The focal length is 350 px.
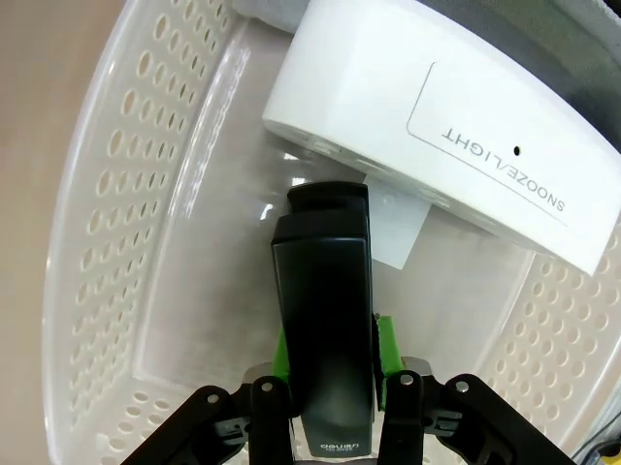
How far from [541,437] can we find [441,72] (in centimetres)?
10.1

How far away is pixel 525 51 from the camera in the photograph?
5.54 inches

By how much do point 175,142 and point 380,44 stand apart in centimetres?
8.9

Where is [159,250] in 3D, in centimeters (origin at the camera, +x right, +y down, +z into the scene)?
(-7.3, 0.0, 15.1)

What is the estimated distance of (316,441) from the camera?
0.412 ft

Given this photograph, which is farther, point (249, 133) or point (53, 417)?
point (249, 133)

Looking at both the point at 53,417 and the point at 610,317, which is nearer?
the point at 53,417

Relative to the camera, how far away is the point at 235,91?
0.461 feet

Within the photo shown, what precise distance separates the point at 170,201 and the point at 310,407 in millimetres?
105

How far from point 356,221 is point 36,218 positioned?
16.3 centimetres

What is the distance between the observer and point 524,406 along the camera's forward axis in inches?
5.75

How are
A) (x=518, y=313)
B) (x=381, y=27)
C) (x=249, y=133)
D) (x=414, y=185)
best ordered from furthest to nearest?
(x=518, y=313) > (x=249, y=133) > (x=414, y=185) > (x=381, y=27)

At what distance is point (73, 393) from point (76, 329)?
2.8cm

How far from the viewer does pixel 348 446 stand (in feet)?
0.415

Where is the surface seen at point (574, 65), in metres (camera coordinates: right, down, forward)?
(0.152, -0.109, 0.145)

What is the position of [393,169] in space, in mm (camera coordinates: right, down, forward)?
(19, -21, 87)

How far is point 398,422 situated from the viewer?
0.084m

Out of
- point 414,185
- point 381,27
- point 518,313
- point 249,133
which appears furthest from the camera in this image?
point 518,313

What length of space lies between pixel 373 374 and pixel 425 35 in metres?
0.111

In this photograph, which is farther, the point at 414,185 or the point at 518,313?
the point at 518,313

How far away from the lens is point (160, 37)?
0.082 meters

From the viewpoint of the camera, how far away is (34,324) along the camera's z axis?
0.151m

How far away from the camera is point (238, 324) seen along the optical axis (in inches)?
6.44
